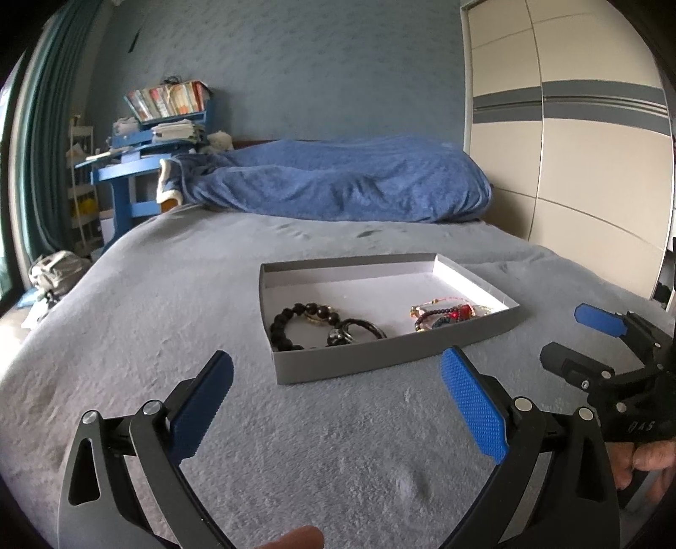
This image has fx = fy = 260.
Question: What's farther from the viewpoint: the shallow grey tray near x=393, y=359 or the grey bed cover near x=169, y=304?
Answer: The grey bed cover

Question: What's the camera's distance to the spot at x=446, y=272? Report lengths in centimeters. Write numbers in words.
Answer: Forty centimetres

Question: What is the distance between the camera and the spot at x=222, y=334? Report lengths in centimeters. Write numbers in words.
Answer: Twenty-six centimetres

